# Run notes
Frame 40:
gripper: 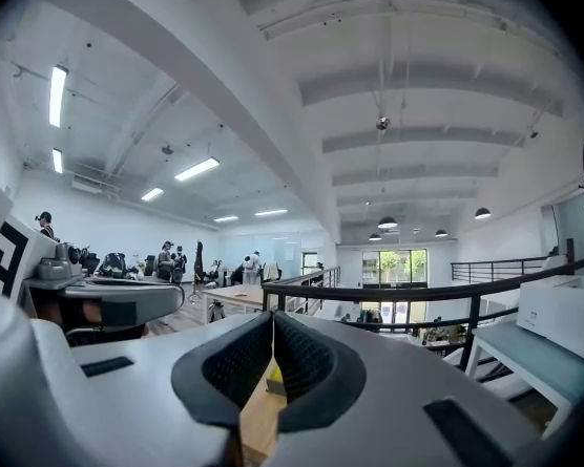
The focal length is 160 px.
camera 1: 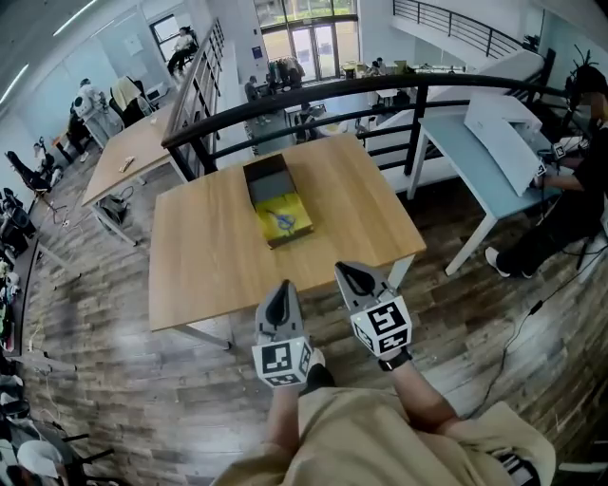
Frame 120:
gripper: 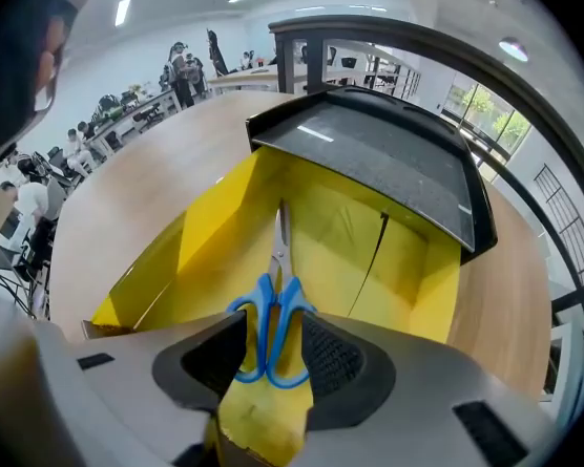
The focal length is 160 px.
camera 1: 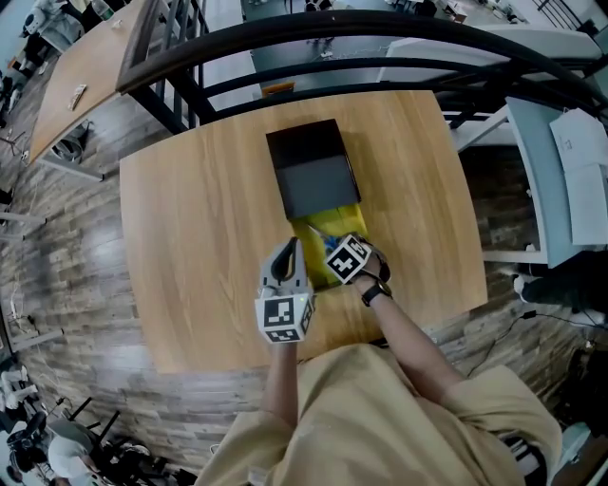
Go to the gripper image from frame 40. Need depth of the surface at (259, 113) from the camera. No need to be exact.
3ft
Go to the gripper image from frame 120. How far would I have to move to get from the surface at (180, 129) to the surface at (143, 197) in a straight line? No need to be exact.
1ft
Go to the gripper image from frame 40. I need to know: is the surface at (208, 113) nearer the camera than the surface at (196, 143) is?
yes
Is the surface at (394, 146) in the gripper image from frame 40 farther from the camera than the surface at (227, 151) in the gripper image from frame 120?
yes
